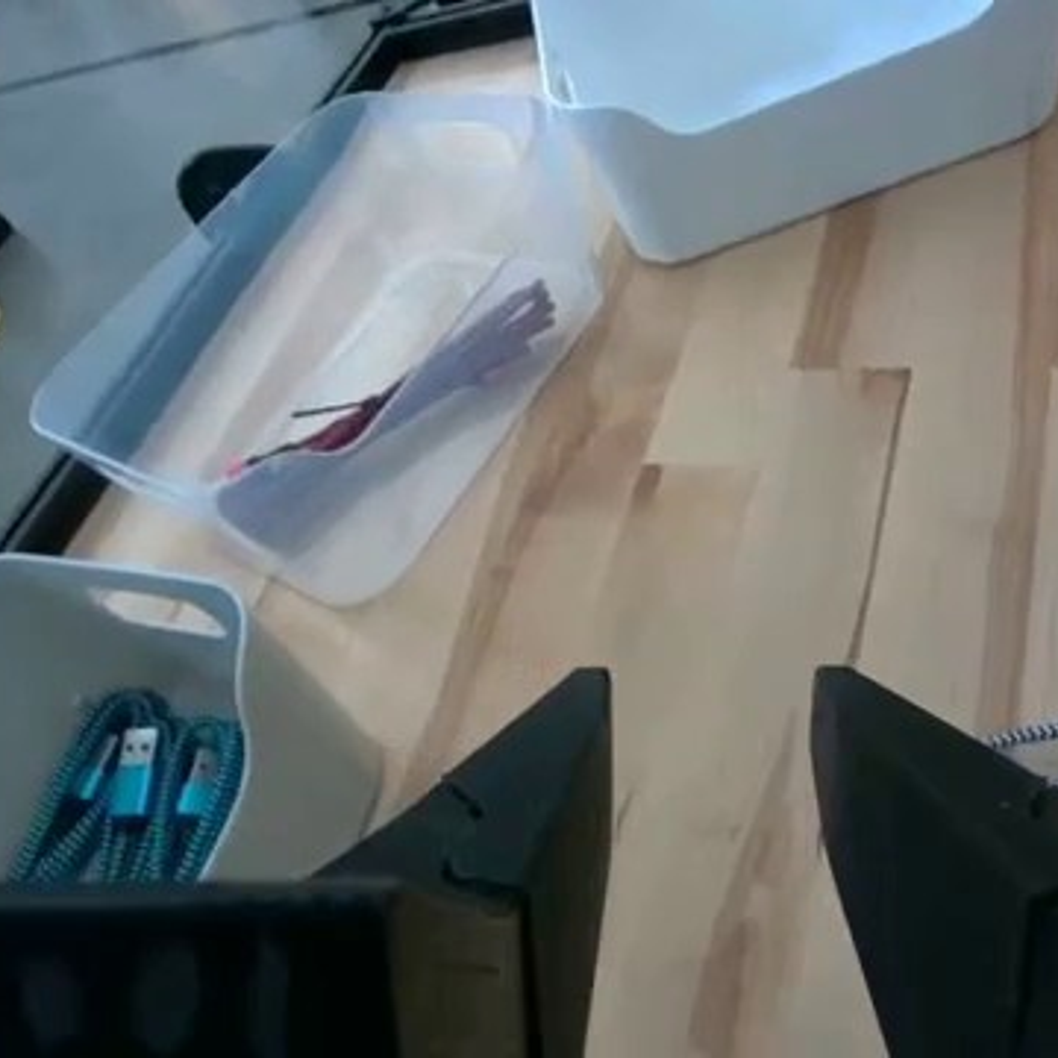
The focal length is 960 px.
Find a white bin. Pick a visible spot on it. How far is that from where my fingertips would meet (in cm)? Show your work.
Where the fingertips would meet: pixel (714, 704), depth ≈ 11.0 cm
White bin: pixel (777, 133), depth ≈ 35.1 cm
Forward = object depth − fingertip depth = 35.1 − 11.0 = 24.1 cm
Right of the fingertips ≈ 4.6 cm
Down from the fingertips ≈ -16.8 cm
Total distance = √(forward² + right² + down²) = √(24.1² + 4.6² + (-16.8)²) = 29.7 cm
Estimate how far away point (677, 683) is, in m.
0.284
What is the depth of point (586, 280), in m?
0.403
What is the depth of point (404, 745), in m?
0.305
